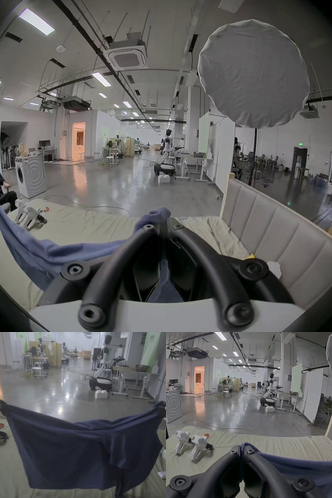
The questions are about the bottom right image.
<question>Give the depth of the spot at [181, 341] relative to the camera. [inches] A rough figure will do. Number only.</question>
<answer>115</answer>
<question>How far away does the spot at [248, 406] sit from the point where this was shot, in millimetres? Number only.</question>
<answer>3835</answer>
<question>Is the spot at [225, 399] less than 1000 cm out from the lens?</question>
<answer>yes</answer>
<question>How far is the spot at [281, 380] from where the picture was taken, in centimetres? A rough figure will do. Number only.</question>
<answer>515</answer>
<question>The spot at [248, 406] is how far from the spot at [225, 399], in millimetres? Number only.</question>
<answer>1703</answer>
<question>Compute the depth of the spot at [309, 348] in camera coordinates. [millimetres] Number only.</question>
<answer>4337</answer>
